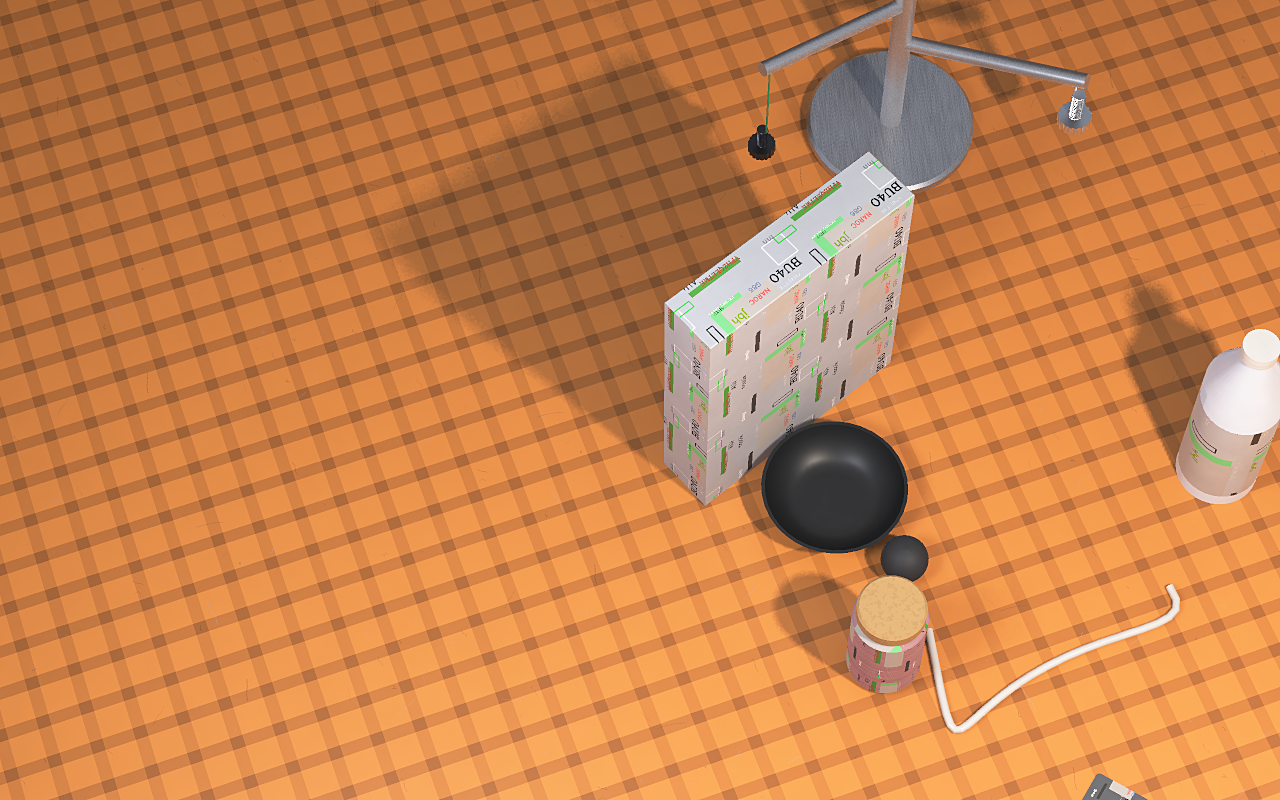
I want to know how far the bowl near (834, 487) is from the camera. Use m. Tell me briefly.
Depth: 2.53 m.
How far is the ball near (904, 557) from where the picture was taken? Use m. Answer in a sentence.
It's 2.46 m away.
Quick one: depth of the spot at pixel (829, 250)? Use m. Tell me briefly.
Looks like 2.32 m.
distance camera the jar near (887, 634)
Use m. Tell me briefly.
2.35 m.
camera to the spot at pixel (329, 307) distance pls
Use m. Tell me briefly.
2.62 m or so.
Depth estimate for the spot at pixel (805, 405), please. Use m. Tell me briefly.
Roughly 2.52 m.
Camera distance of the spot at pixel (842, 72)? Use m. Answer in a sentence.
The depth is 2.71 m.
